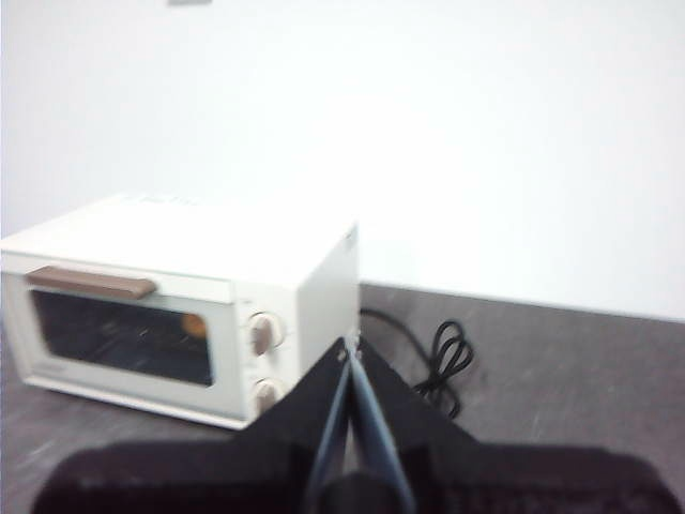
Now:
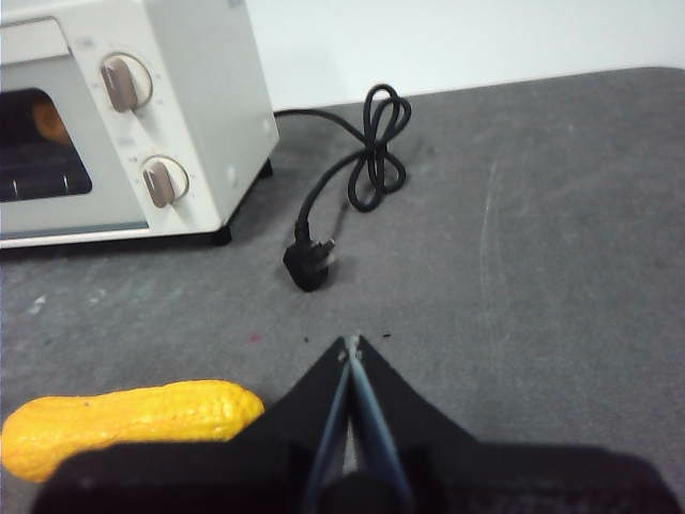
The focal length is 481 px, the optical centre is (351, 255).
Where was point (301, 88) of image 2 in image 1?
[380, 268]
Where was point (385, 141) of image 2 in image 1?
[446, 376]
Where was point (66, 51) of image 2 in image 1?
[230, 302]
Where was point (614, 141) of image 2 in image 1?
[647, 418]
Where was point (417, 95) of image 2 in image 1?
[481, 299]
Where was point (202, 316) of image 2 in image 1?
out of view
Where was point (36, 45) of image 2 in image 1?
[210, 293]
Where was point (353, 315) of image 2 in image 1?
out of view
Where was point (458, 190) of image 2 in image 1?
[503, 437]
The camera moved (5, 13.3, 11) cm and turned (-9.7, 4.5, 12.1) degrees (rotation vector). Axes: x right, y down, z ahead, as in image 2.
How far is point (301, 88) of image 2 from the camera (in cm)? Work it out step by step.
Match in image 1: (380, 268)
Lens distortion: small
Without the rotation = (380, 268) rotated by (9.7, -4.5, -12.1) degrees = (336, 184)
Disparity in y = 184 - 88 = 96 px
Pixels from centre = 184 - 255 = -71 px
Depth = (focal length * move down - pixels from centre * move ahead) / disparity = (481 * 13.3 - (-71) * 11) / 96 = (6397.3 - (-781)) / 96 = 7178.3 / 96 = 74.8 cm
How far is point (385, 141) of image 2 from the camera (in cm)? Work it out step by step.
Match in image 1: (446, 376)
Lens distortion: small
Without the rotation = (446, 376) rotated by (9.7, -4.5, -12.1) degrees = (420, 274)
Disparity in y = 274 - 141 = 133 px
Pixels from centre = 274 - 255 = 19 px
Depth = (focal length * move down - pixels from centre * move ahead) / disparity = (481 * 13.3 - 19 * 11) / 133 = (6397.3 - 209) / 133 = 6188.3 / 133 = 46.5 cm
